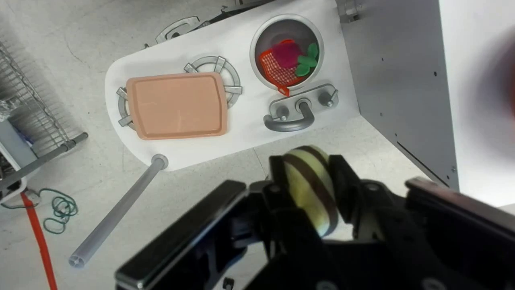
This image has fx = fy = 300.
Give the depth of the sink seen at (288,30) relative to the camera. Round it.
roughly 65 cm

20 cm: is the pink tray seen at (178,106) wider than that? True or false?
false

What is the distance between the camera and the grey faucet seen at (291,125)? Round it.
roughly 56 cm

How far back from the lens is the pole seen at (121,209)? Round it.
roughly 57 cm

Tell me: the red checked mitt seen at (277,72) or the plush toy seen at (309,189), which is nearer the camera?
the plush toy

